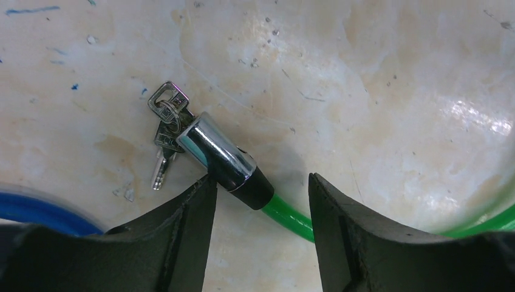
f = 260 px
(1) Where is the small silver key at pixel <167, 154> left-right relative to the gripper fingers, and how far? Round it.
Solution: left: 5 centimeters
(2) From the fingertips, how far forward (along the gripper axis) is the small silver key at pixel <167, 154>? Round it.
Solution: around 1 centimeter
